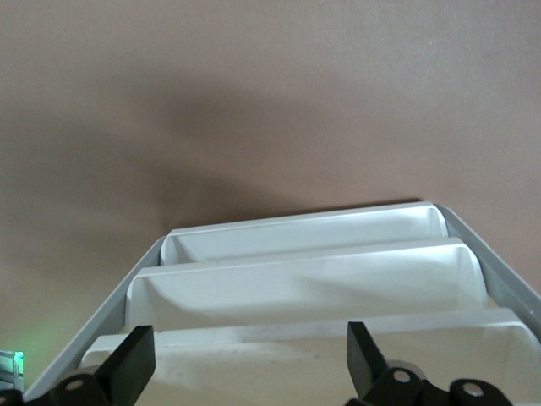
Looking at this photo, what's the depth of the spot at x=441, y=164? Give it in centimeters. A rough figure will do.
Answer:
29 centimeters
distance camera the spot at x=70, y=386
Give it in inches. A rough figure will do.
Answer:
4 inches
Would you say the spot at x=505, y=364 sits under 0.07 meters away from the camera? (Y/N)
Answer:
N
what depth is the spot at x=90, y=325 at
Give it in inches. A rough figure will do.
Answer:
9 inches
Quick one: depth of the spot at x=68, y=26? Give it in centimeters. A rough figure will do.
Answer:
26 centimeters
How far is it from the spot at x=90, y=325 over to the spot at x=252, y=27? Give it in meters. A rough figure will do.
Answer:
0.25 meters
